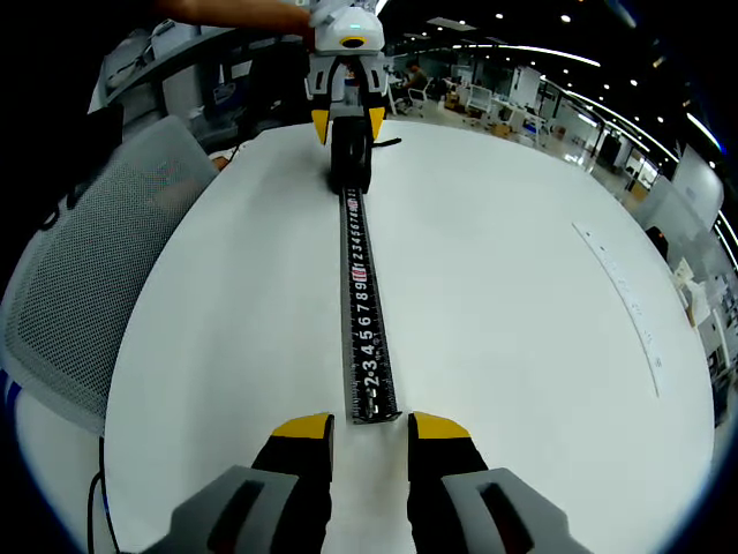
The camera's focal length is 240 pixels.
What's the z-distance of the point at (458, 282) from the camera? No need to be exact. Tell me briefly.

Around 0.19 m.

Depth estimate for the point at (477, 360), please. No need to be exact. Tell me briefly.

0.15 m from the camera.

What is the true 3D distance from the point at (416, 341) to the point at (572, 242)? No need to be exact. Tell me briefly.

I get 0.29 m.

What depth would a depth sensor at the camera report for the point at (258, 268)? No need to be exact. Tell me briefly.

It's about 0.19 m away.

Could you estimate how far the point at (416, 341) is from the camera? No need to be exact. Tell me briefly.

The depth is 0.16 m.

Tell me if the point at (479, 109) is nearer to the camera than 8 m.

Yes

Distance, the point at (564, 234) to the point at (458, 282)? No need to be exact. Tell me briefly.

About 0.22 m, straight-line.

